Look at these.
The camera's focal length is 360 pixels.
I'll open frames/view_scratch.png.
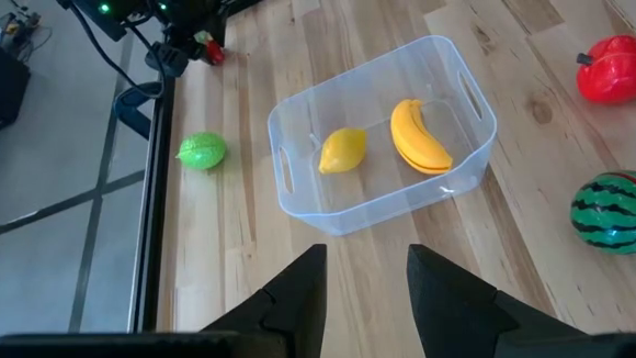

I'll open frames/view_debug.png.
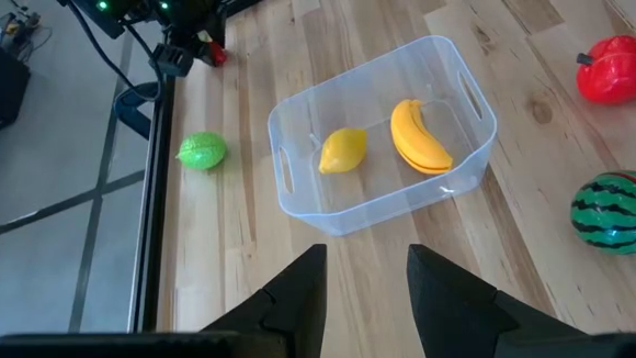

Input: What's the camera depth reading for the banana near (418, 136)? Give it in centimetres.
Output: ~34.1 centimetres
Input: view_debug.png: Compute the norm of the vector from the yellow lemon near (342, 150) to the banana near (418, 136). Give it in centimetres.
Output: ~8.1 centimetres
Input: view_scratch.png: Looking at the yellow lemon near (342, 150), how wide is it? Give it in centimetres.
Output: ~4.7 centimetres
